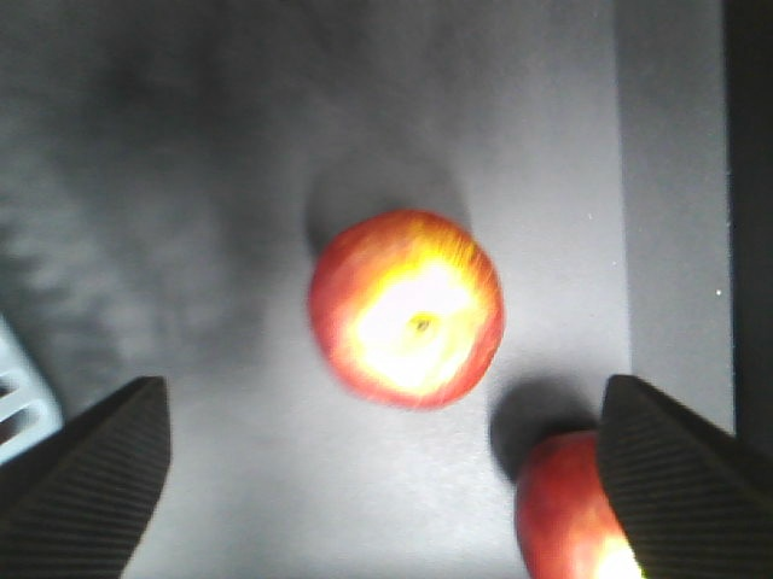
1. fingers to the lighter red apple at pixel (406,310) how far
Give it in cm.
7.0 centimetres.
